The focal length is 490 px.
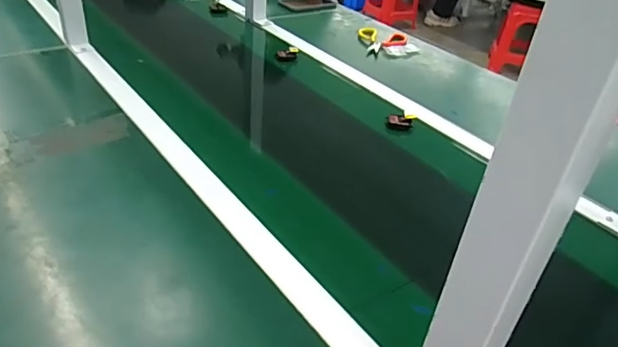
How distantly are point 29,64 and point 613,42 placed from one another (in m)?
1.62

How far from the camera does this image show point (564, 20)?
0.728ft

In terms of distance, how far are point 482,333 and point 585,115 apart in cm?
15.9

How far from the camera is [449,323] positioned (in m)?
0.34

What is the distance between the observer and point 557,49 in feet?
0.74

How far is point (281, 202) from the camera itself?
65.6 centimetres

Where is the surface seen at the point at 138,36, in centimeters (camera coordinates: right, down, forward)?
(-86.8, -70.1, 252.5)

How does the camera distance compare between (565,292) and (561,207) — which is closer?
(561,207)

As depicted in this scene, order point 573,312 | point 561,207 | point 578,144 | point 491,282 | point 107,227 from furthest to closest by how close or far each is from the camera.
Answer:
point 573,312 → point 107,227 → point 491,282 → point 561,207 → point 578,144

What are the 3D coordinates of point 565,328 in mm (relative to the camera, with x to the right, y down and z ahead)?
(373, 225, 718)

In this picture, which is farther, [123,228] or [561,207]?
[123,228]

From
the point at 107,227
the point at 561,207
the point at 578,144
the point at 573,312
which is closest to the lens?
the point at 578,144

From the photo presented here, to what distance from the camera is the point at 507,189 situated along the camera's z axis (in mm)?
268

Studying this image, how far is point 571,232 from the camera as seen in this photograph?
69.7cm

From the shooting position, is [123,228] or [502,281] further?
[123,228]

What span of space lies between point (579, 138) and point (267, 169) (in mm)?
517

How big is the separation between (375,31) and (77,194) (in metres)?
0.85

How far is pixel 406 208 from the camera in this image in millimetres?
683

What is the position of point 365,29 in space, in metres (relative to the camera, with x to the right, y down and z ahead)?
(0.142, -0.365, 1.250)

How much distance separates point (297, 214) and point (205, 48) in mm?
1876

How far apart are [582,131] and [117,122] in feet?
2.32

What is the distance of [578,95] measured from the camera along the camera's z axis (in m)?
0.22

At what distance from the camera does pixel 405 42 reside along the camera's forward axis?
1212 millimetres
